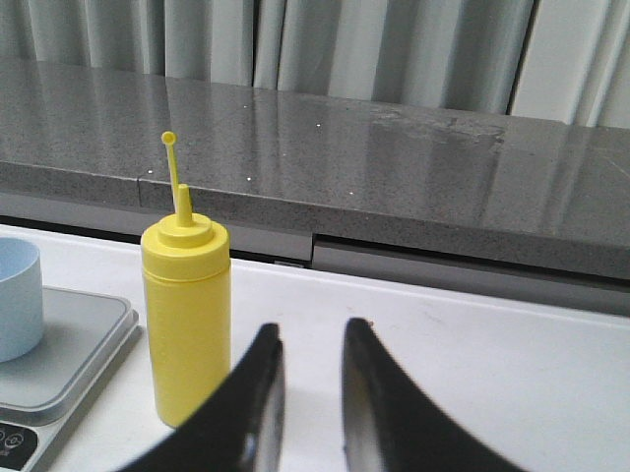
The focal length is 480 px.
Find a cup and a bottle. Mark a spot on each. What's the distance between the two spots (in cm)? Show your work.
Cup: at (14, 320), depth ≈ 37.7 cm
Bottle: at (187, 245), depth ≈ 33.1 cm
Gap across the image ≈ 15.6 cm
Depth gap = 37.7 - 33.1 = 4.6 cm
Total distance = sqrt(gap across the image^2 + depth gap^2) = sqrt(15.6^2 + 4.6^2) = 16.3 cm
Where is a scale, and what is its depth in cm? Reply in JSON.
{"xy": [44, 383], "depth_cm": 37.7}
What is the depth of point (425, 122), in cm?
97.5
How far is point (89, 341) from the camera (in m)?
0.423
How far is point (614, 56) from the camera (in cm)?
97.6
